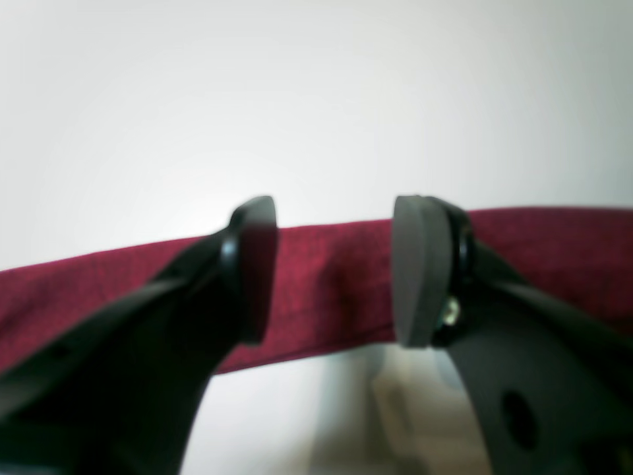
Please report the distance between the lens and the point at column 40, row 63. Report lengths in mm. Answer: 219 mm
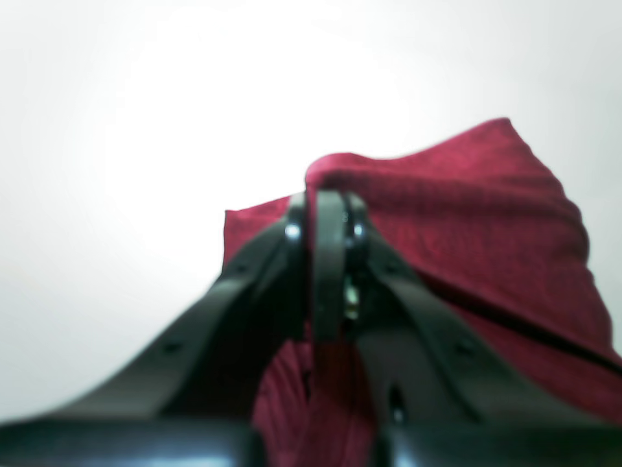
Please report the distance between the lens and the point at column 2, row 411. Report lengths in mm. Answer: 182 mm
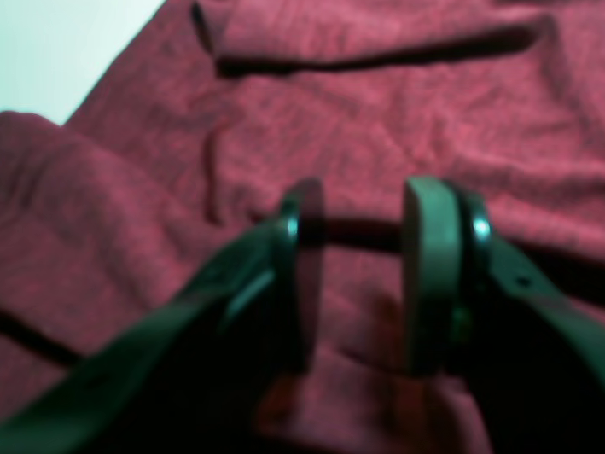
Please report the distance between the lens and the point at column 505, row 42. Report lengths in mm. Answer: 169 mm
